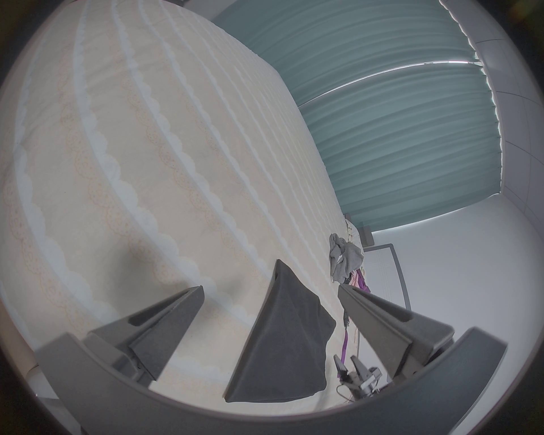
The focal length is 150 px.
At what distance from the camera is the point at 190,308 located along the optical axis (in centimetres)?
7.4

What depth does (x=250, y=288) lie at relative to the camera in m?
0.19

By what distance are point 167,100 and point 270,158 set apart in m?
0.23

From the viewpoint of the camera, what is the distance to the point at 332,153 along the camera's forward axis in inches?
55.02

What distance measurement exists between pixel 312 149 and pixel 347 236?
2.647 feet

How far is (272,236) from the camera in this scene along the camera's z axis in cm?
25.9

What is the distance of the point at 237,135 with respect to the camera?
0.784 feet

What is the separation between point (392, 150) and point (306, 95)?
3.304 ft

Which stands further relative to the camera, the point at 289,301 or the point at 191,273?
the point at 289,301

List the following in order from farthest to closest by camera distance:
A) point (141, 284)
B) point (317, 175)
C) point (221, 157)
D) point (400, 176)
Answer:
point (400, 176), point (317, 175), point (221, 157), point (141, 284)

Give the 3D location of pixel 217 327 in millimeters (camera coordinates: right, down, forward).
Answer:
(-58, 118, 130)

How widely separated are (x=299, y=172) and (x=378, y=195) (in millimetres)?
1473

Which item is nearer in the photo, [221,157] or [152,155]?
[152,155]

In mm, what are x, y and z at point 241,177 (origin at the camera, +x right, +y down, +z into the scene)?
(-47, -63, 226)

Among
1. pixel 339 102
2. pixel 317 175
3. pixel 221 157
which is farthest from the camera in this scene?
pixel 339 102

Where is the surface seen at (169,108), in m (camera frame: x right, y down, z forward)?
(-0.128, -0.138, 0.134)

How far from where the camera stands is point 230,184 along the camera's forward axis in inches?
7.97

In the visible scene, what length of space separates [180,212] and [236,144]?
0.517 feet

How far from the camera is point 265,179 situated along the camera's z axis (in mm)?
284

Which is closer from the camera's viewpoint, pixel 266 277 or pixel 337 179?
pixel 266 277

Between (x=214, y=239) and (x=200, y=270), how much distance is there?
3.8cm

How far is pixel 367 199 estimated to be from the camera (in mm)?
1520

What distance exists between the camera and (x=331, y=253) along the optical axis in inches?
22.23
